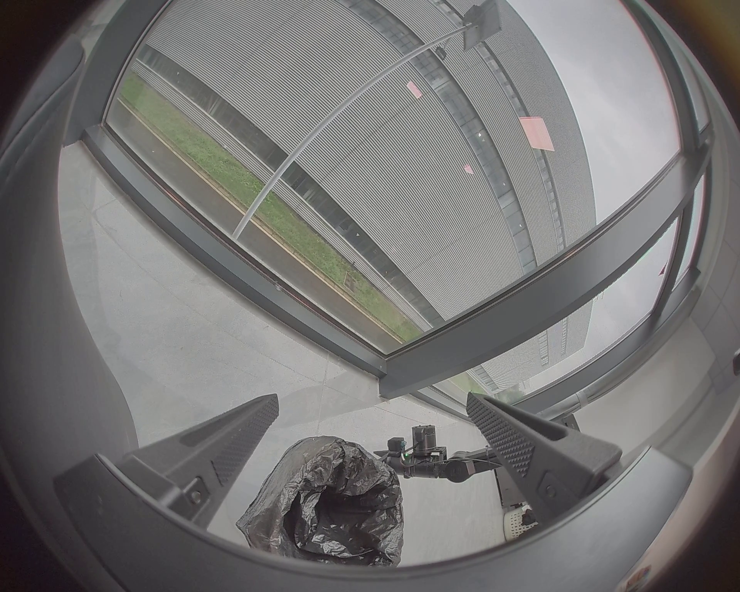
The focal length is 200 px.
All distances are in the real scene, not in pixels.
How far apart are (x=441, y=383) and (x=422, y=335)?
1.588ft

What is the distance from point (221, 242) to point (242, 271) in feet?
0.349

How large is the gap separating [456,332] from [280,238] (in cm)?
63.5

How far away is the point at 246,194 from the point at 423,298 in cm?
58.9

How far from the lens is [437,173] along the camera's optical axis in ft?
1.314

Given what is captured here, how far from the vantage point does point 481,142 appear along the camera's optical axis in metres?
0.349

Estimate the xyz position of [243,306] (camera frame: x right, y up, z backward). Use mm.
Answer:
(-340, -26, -485)

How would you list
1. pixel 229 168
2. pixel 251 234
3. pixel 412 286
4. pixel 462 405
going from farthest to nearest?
1. pixel 462 405
2. pixel 412 286
3. pixel 251 234
4. pixel 229 168

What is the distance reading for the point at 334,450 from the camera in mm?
223

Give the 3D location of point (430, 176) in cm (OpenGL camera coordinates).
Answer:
(13.9, 27.7, -40.7)

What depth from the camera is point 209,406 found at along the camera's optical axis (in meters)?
0.298

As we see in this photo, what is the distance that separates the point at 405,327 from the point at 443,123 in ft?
2.024

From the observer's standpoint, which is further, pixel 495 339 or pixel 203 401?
pixel 495 339

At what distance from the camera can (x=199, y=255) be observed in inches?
16.35

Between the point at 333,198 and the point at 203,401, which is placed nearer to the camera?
the point at 203,401

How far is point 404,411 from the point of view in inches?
31.37

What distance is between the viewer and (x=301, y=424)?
1.431 feet

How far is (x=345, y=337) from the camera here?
69.7 centimetres

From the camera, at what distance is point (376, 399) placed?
708 mm

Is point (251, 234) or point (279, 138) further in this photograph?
point (251, 234)

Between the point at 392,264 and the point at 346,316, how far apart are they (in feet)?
0.805

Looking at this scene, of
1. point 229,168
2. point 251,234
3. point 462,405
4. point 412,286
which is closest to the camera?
point 229,168

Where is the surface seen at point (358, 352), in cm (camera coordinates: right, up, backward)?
(-4.1, -19.9, -71.0)
